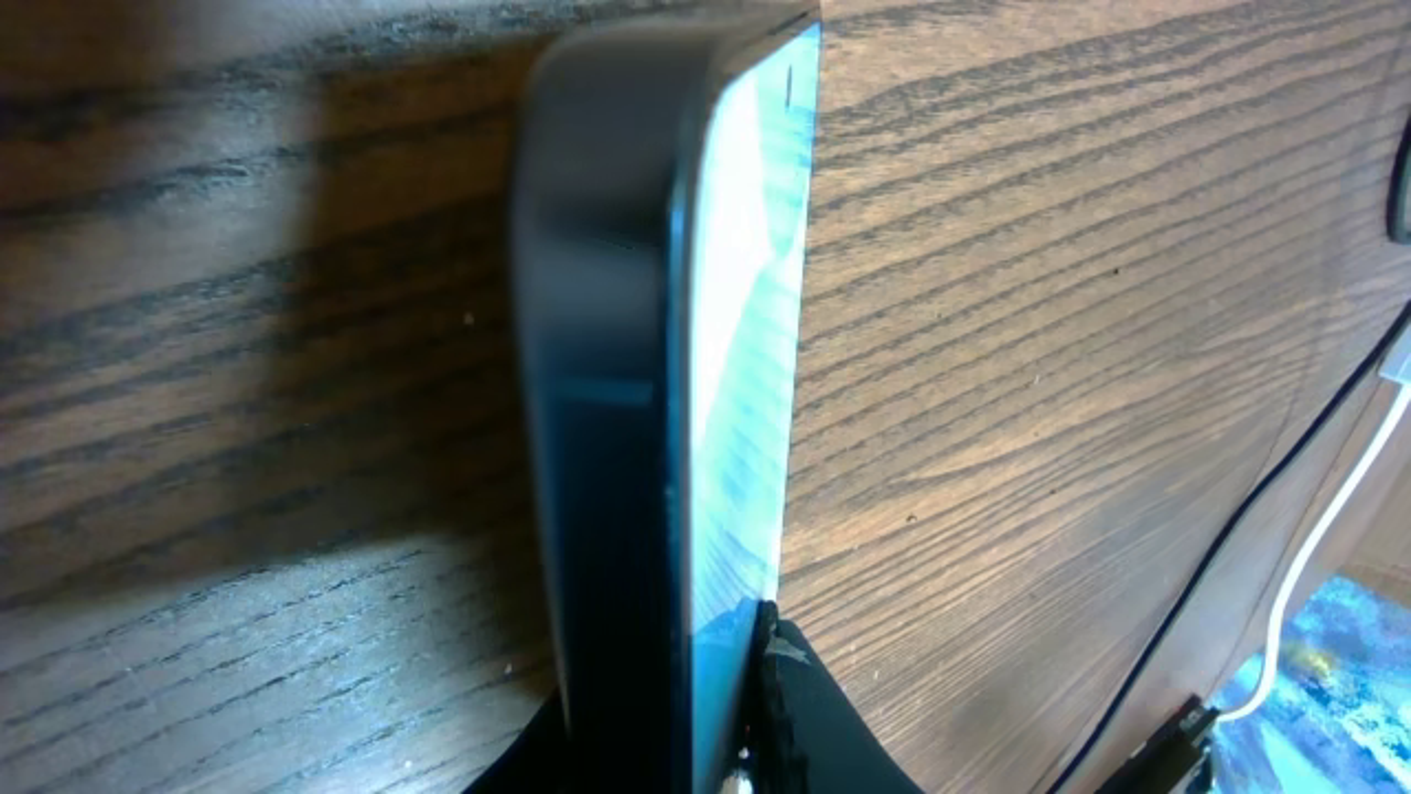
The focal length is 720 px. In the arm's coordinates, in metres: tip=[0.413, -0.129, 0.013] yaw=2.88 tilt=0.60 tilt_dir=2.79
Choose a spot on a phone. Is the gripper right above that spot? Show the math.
Phone: at (664, 162)
Where the gripper would land: (612, 548)
Error right in the picture: about -0.008 m (measured parallel to the ground, though from here the point appears right of the landing spot)
Error up in the picture: about 0.065 m
Picture right, in the arm's axes = (cos(yaw), sin(yaw)) = (cos(2.88), sin(2.88)) = (-0.966, 0.259)
Picture up, in the arm's axes = (-sin(yaw), cos(yaw)) = (-0.259, -0.966)
Move = error right * picture right + error up * picture up = -0.008 * (-0.966, 0.259) + 0.065 * (-0.259, -0.966) = (-0.009, -0.065) m
Goal = tip + move = (0.413, -0.129) + (-0.009, -0.065) = (0.404, -0.194) m
Length of the move = sqrt((-0.009)^2 + (-0.065)^2) = 0.066 m
Lined up (within 0.02 m)? 0.066 >= 0.02, so no
